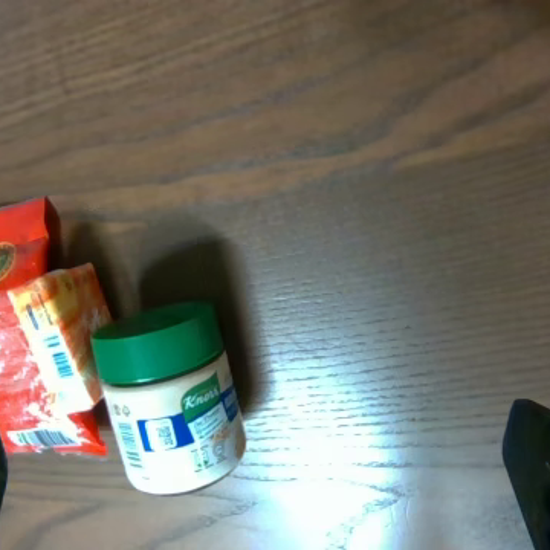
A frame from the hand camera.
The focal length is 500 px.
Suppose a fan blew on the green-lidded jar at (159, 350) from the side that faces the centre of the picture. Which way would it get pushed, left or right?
left

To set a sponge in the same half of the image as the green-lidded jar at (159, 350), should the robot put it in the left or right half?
left

